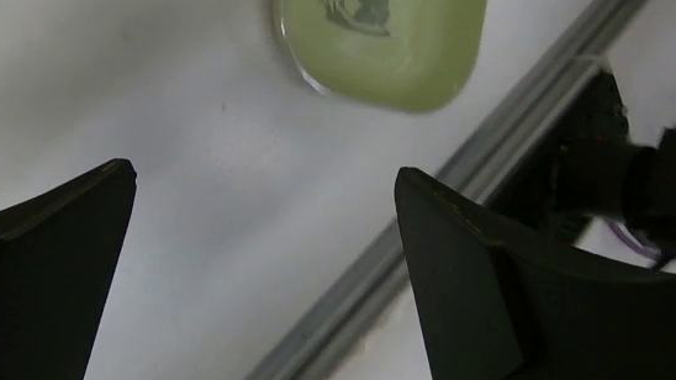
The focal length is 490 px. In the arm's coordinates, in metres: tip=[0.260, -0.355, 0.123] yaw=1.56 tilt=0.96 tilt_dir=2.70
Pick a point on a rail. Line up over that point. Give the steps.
Rail: pixel (466, 179)
Spot straight below the gripper: (163, 145)
Offset right in the image ≈ 0.225 m
Offset up in the image ≈ -0.036 m
Image right, in the arm's axes = (cos(yaw), sin(yaw)) = (cos(1.56), sin(1.56)) = (0.011, 1.000)
Image up, in the arm's axes = (-sin(yaw), cos(yaw)) = (-1.000, 0.011)
Move = offset right · image right + offset up · image up = 0.225 · (0.011, 1.000) + (-0.036) · (-1.000, 0.011) = (0.038, 0.225) m
Goal = tip + move = (0.260, -0.355) + (0.038, 0.225) = (0.298, -0.130) m
Distance to move = √(0.038² + 0.225²) = 0.228 m
Lined up before moving (within 0.02 m)? 0.228 ≥ 0.02, so no
